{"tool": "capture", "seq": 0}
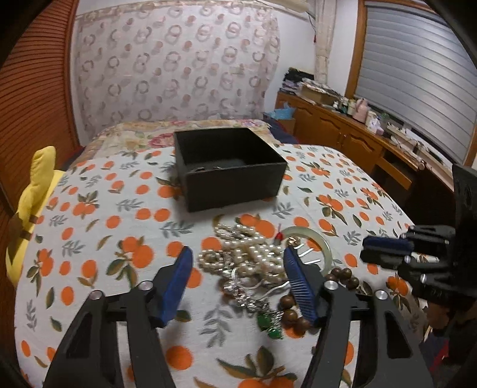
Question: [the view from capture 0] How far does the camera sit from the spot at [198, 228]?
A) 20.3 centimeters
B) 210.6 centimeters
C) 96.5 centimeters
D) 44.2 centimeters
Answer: A) 20.3 centimeters

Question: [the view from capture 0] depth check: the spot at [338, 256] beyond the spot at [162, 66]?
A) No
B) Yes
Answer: A) No

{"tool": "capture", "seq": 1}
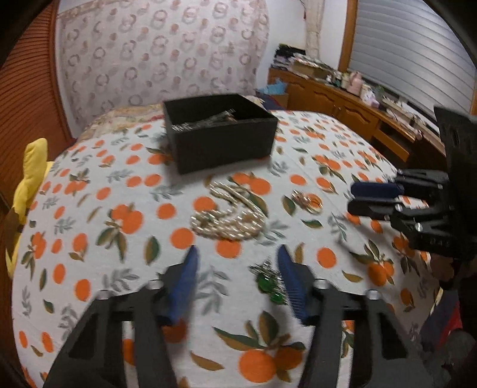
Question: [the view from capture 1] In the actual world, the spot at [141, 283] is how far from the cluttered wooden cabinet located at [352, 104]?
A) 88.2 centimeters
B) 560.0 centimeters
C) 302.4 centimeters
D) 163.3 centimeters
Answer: D) 163.3 centimeters

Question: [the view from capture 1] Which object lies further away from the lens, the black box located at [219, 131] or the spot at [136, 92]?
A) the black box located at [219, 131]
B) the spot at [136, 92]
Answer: B) the spot at [136, 92]

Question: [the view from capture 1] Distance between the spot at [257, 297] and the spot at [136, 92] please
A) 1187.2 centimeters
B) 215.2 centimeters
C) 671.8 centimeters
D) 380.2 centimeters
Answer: B) 215.2 centimeters

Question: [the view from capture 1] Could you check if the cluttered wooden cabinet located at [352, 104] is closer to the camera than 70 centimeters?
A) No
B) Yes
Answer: A) No

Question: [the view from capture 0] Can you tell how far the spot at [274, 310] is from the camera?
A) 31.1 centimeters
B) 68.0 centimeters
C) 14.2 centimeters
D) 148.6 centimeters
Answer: C) 14.2 centimeters

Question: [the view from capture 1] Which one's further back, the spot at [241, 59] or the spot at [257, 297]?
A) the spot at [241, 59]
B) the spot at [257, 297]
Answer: A) the spot at [241, 59]

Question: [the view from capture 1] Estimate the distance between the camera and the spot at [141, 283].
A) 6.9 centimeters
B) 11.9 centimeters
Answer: B) 11.9 centimeters

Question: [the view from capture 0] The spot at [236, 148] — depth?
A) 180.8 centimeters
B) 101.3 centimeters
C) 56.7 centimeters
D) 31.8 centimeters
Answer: D) 31.8 centimeters

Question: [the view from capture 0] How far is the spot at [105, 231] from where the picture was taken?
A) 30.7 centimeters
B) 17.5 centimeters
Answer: B) 17.5 centimeters

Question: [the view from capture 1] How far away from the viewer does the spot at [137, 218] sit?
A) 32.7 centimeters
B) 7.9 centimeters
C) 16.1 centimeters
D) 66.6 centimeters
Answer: C) 16.1 centimeters

